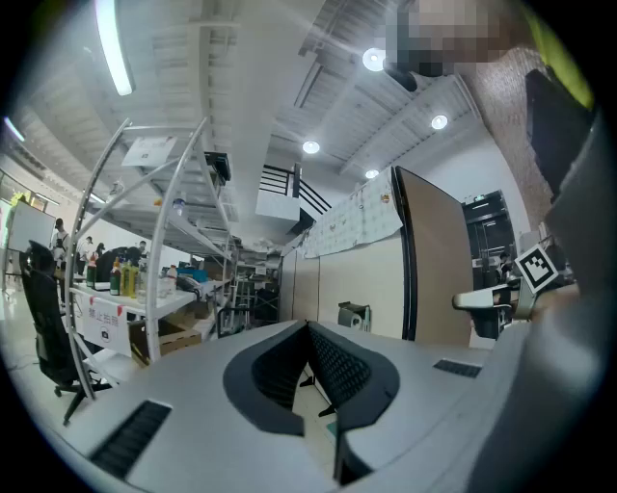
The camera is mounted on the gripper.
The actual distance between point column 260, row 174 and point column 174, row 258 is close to 2.05 m.
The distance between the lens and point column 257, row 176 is 1.93 m.
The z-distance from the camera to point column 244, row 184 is 2.09 m.
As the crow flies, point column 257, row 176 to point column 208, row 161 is 0.91 m.
